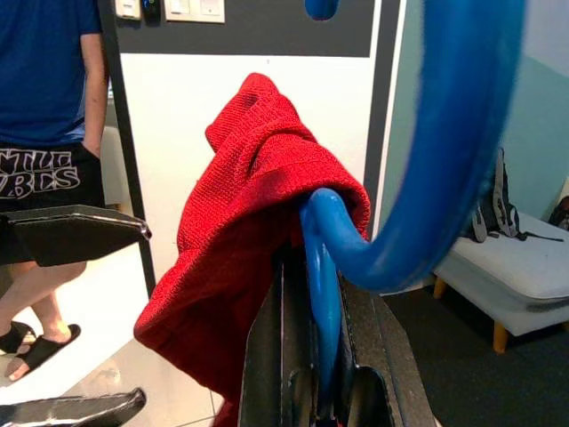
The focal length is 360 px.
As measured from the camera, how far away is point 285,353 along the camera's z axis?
66 mm

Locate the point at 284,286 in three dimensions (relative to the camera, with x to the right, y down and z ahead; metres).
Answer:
(0.000, 0.017, 0.078)

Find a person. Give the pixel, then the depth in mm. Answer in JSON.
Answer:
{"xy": [44, 89], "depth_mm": 937}

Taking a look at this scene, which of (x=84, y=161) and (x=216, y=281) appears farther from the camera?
(x=84, y=161)

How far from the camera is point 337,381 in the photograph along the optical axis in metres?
0.07

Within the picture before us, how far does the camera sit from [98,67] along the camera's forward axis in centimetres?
97.5

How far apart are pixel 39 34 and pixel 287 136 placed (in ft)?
3.55

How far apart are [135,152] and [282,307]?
1086 millimetres

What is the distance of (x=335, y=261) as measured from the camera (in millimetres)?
61

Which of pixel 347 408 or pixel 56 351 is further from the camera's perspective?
pixel 56 351

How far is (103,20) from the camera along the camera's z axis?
92.5cm

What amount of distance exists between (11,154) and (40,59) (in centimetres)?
26.3

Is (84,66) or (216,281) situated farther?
(84,66)

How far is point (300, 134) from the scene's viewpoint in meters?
0.12

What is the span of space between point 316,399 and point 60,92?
1129 millimetres

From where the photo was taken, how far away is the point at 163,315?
107mm

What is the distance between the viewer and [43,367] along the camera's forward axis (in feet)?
3.90

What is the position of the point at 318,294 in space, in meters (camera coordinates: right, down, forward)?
(0.007, 0.017, 0.071)
